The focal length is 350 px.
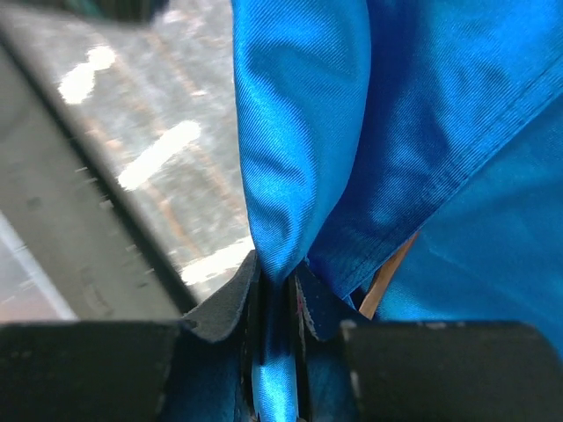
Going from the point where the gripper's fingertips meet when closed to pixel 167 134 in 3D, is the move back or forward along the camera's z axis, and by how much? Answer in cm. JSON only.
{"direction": "forward", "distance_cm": 1.8}

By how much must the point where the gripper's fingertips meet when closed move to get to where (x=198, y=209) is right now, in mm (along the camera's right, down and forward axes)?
(-40, -22, 28)

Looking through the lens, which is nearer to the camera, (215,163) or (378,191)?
(378,191)

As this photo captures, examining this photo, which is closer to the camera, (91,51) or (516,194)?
(516,194)

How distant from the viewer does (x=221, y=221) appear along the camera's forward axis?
0.174 m

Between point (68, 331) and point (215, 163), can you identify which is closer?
point (68, 331)

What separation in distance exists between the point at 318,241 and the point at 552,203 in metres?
0.078

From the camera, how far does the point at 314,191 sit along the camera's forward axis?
10.2cm

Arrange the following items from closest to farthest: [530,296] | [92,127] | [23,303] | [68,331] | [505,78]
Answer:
[68,331] < [505,78] < [530,296] < [92,127] < [23,303]

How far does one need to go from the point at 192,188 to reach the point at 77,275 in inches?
5.42

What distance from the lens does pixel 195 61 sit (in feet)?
0.478

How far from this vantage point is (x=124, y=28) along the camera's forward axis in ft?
0.507

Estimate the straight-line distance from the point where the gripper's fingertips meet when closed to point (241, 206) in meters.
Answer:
0.033

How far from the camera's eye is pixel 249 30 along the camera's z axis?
9.2 centimetres

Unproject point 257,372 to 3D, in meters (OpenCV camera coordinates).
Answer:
(-0.007, 0.052, 0.111)

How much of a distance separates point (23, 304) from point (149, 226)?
0.664 ft

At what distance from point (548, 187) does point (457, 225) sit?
29 mm

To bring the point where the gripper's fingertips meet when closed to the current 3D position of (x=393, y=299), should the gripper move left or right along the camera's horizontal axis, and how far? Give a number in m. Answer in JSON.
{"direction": "right", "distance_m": 0.048}

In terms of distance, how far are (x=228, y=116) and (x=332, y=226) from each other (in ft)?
0.216

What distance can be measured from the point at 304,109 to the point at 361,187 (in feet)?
0.137

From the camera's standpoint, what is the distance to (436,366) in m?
0.031

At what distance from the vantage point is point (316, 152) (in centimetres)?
10.0

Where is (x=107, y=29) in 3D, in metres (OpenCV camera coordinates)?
(-0.080, -0.085, 0.159)

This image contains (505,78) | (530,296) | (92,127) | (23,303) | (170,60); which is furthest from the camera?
(23,303)

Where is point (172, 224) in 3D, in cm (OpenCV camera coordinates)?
(-5.9, 0.7, 19.0)

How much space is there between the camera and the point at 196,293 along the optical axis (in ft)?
0.667

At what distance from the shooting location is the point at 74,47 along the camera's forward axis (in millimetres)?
171
